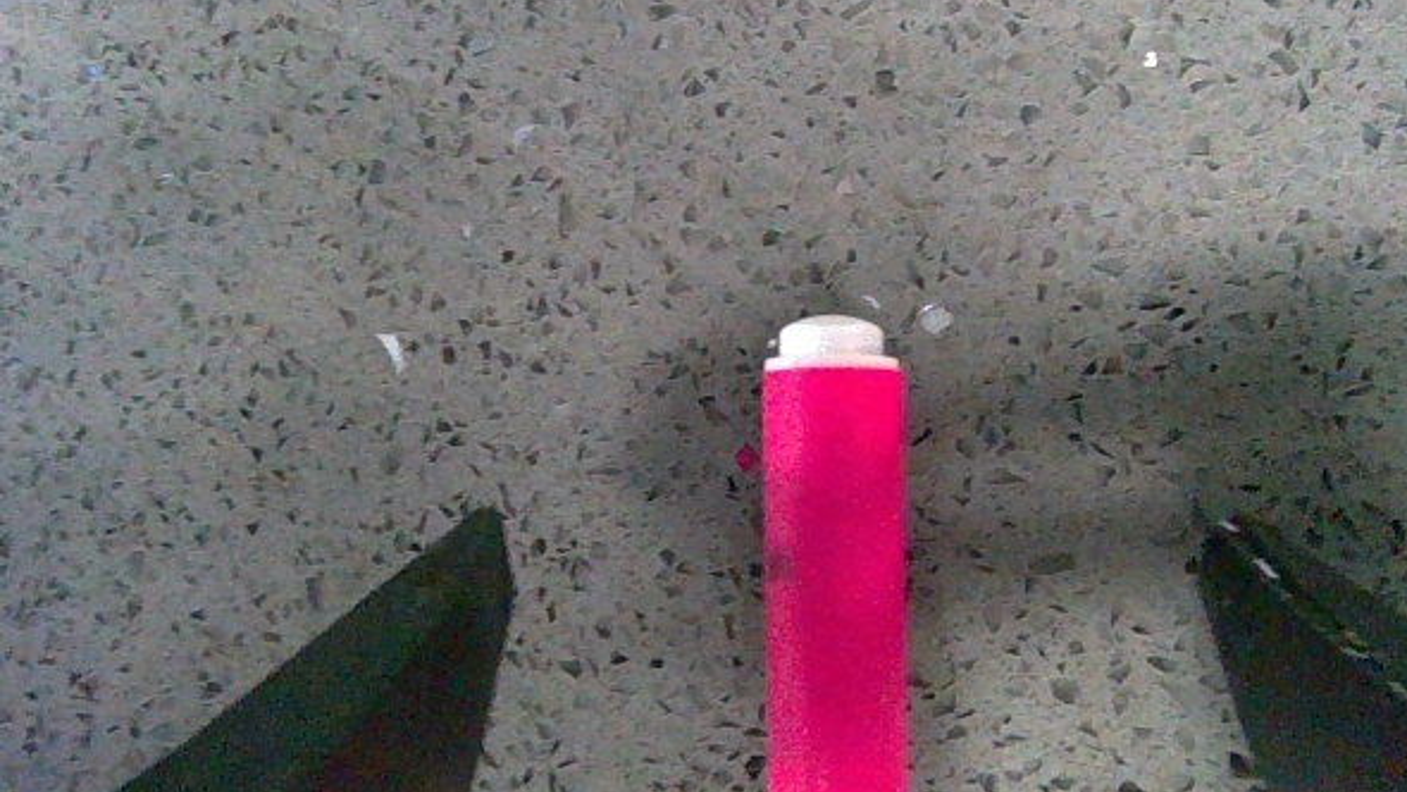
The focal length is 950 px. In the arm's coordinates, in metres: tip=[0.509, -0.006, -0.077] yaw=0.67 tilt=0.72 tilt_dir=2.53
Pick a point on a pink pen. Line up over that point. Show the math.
Pink pen: at (835, 401)
Where the gripper would land: (838, 542)
Error right in the picture ~ 0.000 m
Error up in the picture ~ 0.014 m
Picture right, in the arm's axes = (cos(yaw), sin(yaw)) = (cos(0.67), sin(0.67)) = (0.784, 0.621)
Picture up, in the arm's axes = (-sin(yaw), cos(yaw)) = (-0.621, 0.784)
Move = error right * picture right + error up * picture up = 0.000 * (0.784, 0.621) + 0.014 * (-0.621, 0.784) = (-0.009, 0.011) m
New position = tip + move = (0.509, -0.006) + (-0.009, 0.011) = (0.500, 0.005) m
Length of the move = sqrt((-0.009)**2 + 0.011**2) = 0.014 m
Already lined up (within 0.02 m)? 0.014 < 0.02, so yes
